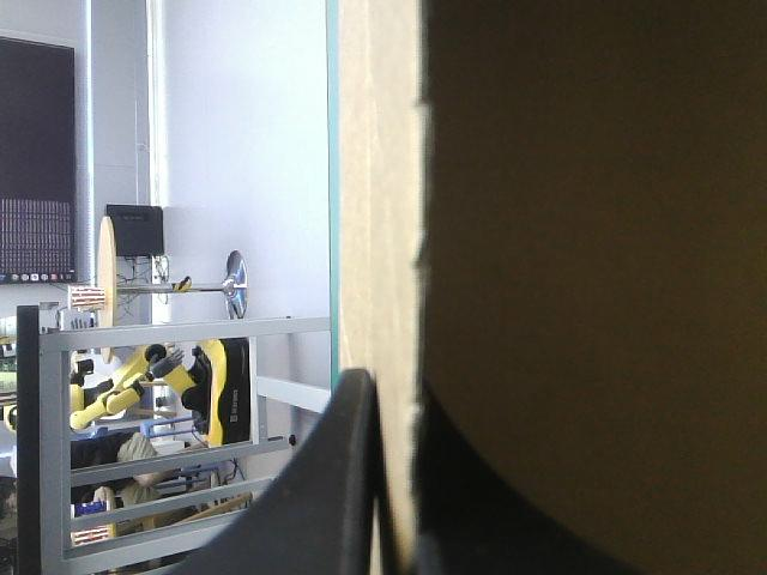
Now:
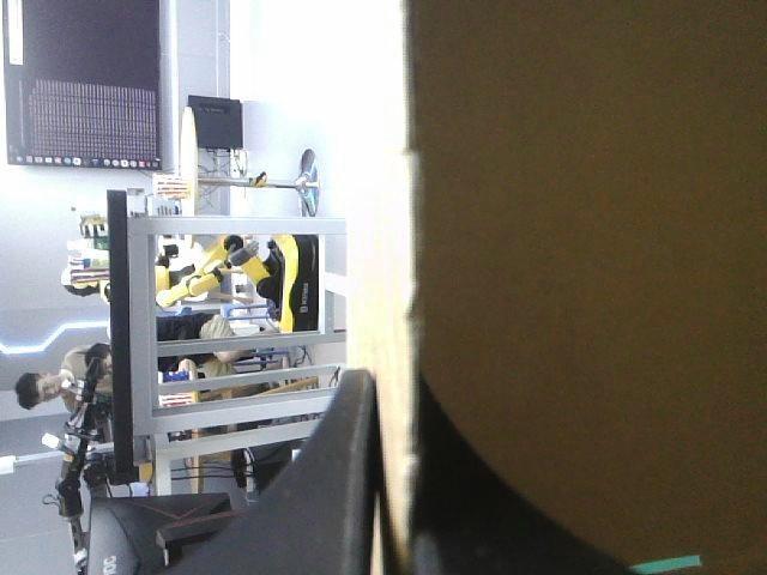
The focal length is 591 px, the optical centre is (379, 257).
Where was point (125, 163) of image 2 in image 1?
[35, 277]
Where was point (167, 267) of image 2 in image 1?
[81, 385]
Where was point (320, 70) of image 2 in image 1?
[244, 174]
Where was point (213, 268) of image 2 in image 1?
[133, 382]
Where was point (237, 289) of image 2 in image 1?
[159, 403]
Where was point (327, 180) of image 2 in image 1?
[256, 280]
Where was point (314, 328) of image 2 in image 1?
[246, 438]
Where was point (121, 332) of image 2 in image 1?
[29, 462]
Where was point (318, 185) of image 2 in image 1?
[246, 286]
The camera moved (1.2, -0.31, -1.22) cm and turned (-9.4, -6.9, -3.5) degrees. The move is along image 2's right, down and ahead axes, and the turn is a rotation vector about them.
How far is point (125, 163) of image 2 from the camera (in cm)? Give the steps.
Match in image 1: (35, 277)
Lens distortion: small
Corrected for the turn = (35, 277) rotated by (9.4, 6.9, 3.5) degrees = (124, 163)
Disparity in x = 124 - 125 = -1 px, too small to triangulate
Estimated depth ≈ 473.2 cm
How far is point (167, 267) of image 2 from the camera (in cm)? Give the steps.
Match in image 1: (81, 385)
Lens distortion: small
Corrected for the turn = (81, 385) rotated by (9.4, 6.9, 3.5) degrees = (166, 267)
Disparity in x = 166 - 167 = -1 px, too small to triangulate
Estimated depth ≈ 361.5 cm
